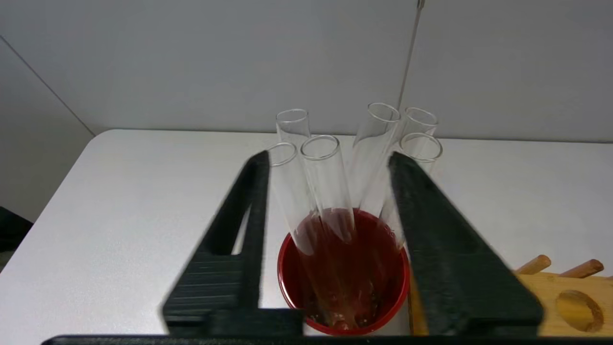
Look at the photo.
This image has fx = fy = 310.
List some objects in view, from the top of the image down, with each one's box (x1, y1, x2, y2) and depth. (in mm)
red cup: [277, 234, 409, 336], 210 mm
wooden test tube rack: [410, 255, 613, 337], 176 mm

